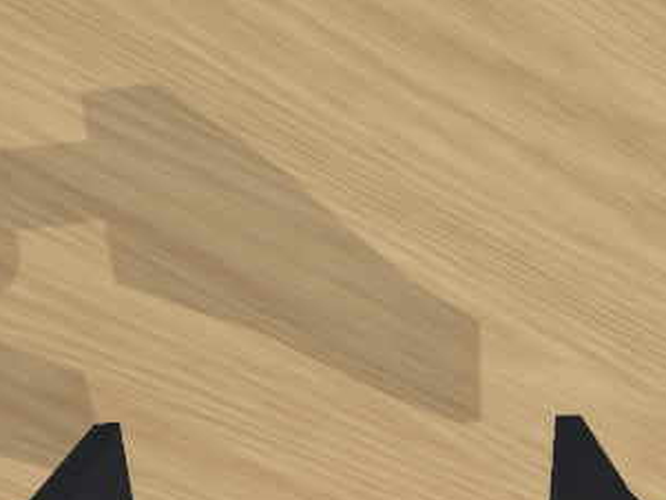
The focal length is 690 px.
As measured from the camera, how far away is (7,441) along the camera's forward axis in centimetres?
14.2

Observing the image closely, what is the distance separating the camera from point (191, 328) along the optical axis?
0.14 meters

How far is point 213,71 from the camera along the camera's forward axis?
12.3 centimetres

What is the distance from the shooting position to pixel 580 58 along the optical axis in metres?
0.12

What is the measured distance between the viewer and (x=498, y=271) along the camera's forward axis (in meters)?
0.14

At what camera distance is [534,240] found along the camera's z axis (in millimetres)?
135
